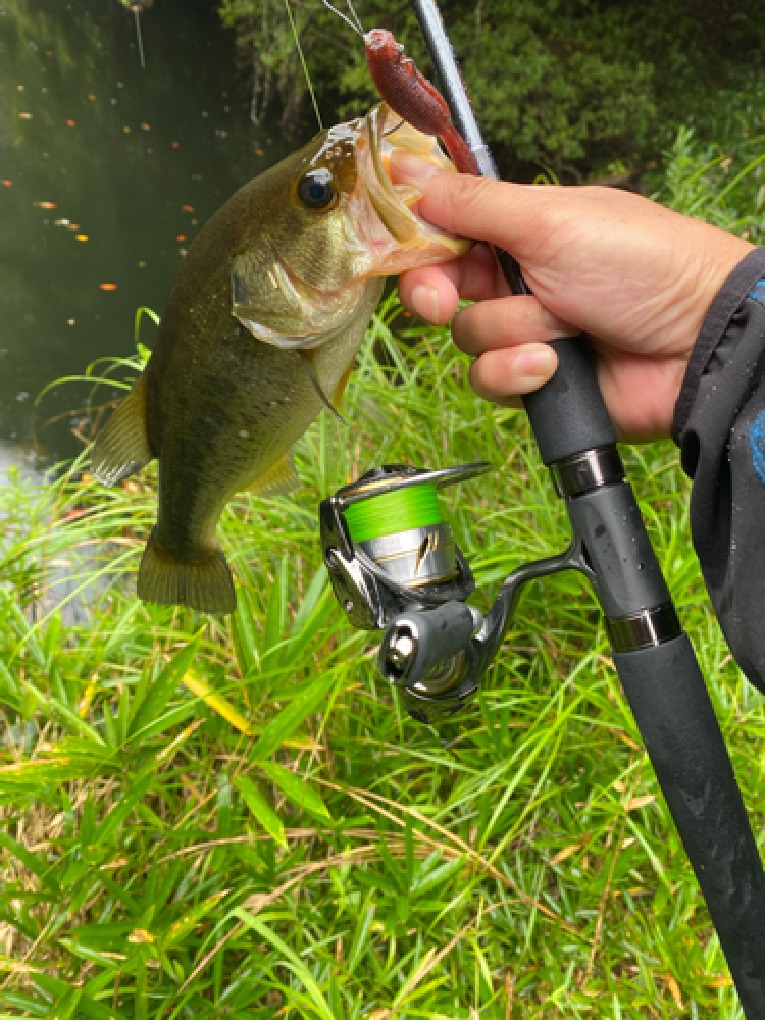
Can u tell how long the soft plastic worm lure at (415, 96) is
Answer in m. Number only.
0.062
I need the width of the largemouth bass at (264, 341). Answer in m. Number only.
0.080
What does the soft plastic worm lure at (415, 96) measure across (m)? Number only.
0.016
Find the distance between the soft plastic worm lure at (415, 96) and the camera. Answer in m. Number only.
0.329
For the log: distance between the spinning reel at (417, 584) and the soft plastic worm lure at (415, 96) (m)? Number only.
0.181
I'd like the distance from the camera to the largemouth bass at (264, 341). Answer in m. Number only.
0.386
